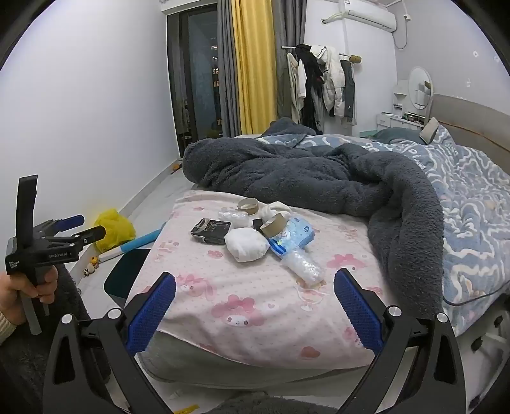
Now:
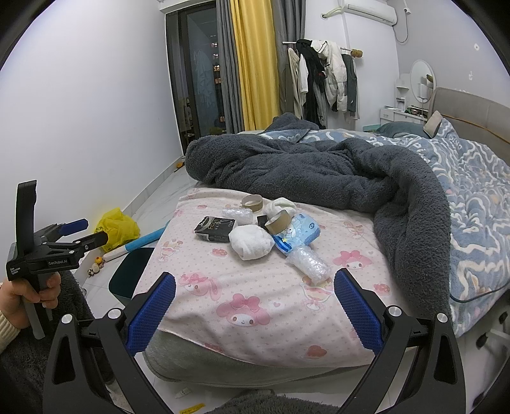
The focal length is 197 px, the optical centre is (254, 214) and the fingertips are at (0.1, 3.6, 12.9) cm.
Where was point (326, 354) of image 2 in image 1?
[320, 355]
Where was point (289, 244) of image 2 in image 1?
[284, 246]
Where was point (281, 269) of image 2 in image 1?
[275, 271]
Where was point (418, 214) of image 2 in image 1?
[411, 218]
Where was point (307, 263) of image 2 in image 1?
[301, 266]
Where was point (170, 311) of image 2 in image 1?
[167, 312]
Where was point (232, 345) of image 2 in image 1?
[226, 345]
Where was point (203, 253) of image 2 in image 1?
[199, 254]
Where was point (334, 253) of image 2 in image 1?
[328, 256]
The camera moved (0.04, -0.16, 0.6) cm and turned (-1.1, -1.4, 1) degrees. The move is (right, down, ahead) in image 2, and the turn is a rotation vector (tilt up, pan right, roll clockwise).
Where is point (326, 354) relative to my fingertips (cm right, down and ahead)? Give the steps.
Same point in image 1: (320, 355)
Lens distortion: too large to triangulate
Depth by eye: about 21.6 cm
Right of the camera: about 10.5 cm
Down from the camera: about 20.1 cm
From the fingertips = (right, down, depth) - fingertips = (10.5, 20.1, 21.6) - (0.1, 3.6, 12.9) = (10.4, 16.5, 8.7) cm
If I closed now, would that point be between the fingertips? no
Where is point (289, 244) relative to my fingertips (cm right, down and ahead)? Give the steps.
Same point in image 1: (284, 246)
Lens distortion: small
Without the rotation = (284, 246) rotated by (1.1, 1.4, -1) degrees = (289, 242)
Shift in y = 242 - 244 = -2 px, too small to triangulate
Depth by eye: about 31.3 cm
Right of the camera: about 5.8 cm
Down from the camera: about 4.7 cm
From the fingertips = (right, down, depth) - fingertips = (5.8, 4.7, 31.3) - (0.1, 3.6, 12.9) = (5.7, 1.1, 18.4) cm
If I closed now, would that point be between the fingertips? no
